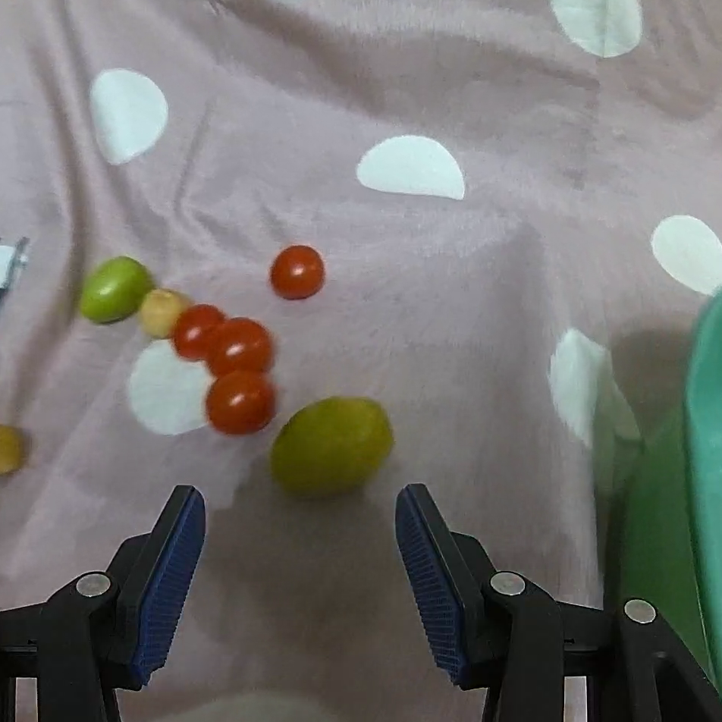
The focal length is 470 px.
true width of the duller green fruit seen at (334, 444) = 45 mm.
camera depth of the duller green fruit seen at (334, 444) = 156 mm.
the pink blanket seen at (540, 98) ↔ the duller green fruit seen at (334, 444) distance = 253 mm.
